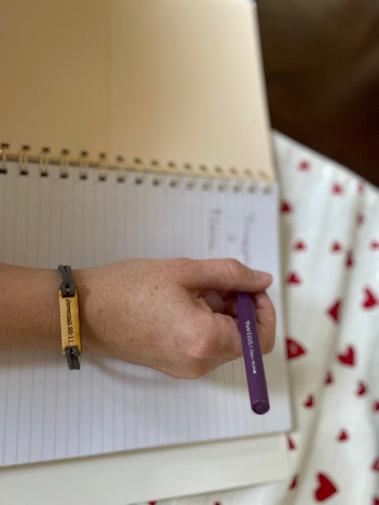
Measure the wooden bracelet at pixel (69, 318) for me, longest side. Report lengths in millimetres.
~61 millimetres

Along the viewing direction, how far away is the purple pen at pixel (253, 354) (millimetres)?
~407 millimetres

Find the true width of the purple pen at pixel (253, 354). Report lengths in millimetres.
~10 millimetres

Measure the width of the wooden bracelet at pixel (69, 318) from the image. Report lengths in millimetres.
~10 millimetres

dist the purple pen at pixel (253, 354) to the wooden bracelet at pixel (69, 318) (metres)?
~0.109 metres

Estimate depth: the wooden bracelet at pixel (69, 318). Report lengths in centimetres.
~40.1 centimetres

